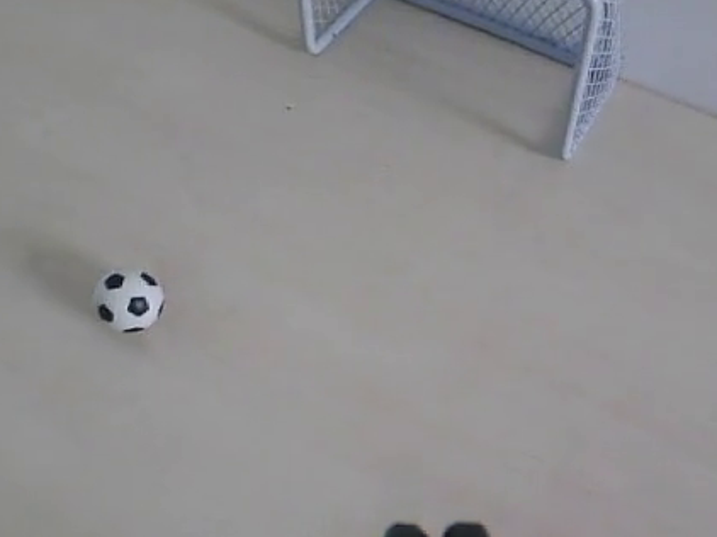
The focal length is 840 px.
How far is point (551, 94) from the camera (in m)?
0.574
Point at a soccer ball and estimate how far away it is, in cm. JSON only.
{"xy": [128, 299], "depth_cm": 43.9}
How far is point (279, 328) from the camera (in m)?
0.471
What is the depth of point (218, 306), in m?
0.477
